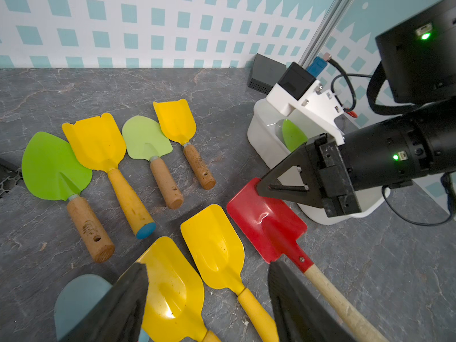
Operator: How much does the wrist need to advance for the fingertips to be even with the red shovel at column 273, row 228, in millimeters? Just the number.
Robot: 126
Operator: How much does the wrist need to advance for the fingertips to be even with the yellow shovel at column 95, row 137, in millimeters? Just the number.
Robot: 220
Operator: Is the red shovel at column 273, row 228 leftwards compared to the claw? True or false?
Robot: False
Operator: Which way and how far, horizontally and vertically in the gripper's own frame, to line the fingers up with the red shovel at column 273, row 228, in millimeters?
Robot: 90 right / 95 down
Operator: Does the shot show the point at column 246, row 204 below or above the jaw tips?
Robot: Above
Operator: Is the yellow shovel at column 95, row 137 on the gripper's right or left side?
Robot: left
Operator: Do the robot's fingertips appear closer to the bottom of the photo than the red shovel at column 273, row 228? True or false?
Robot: True
